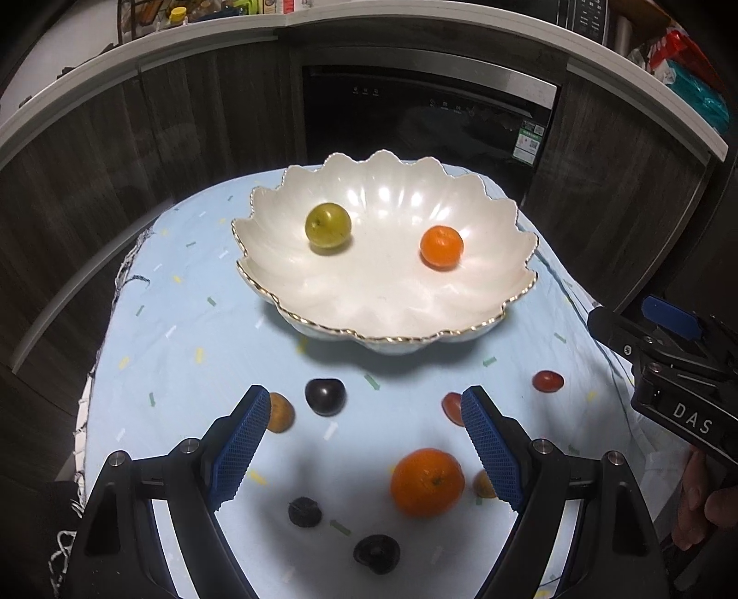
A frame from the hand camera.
Tell me: the oven or the red grape tomato, which is nearer the camera? red grape tomato
The brown fruit at (281,418) and the green fruit at (327,226): which of them is farther from the lens? green fruit
Edge to edge, how wide is the small orange? Use m. 0.044
For this photo, is the white scalloped bowl or the dark plum closer to the camera? dark plum
Checking: how far is the small orange from my camera right now? Use m. 0.261
